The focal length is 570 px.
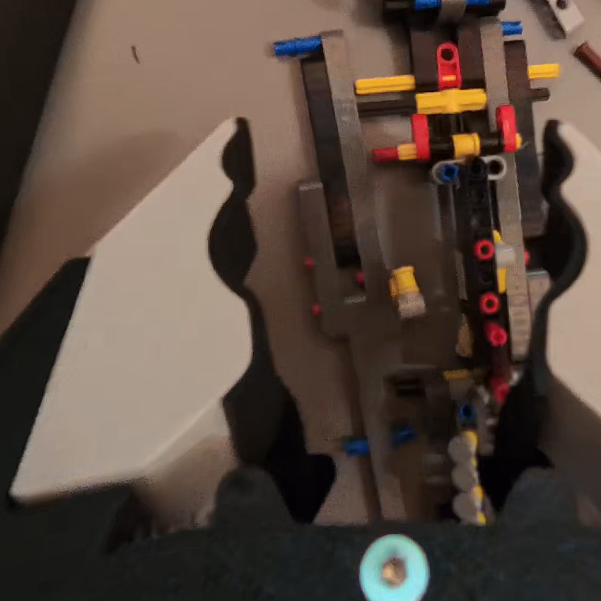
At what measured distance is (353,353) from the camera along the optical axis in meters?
0.199

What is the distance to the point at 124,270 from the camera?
0.094m

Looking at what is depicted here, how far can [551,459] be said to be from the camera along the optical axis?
0.076 m

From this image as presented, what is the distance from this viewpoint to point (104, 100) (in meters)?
0.189

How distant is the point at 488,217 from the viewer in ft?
0.546

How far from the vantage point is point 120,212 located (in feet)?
0.644
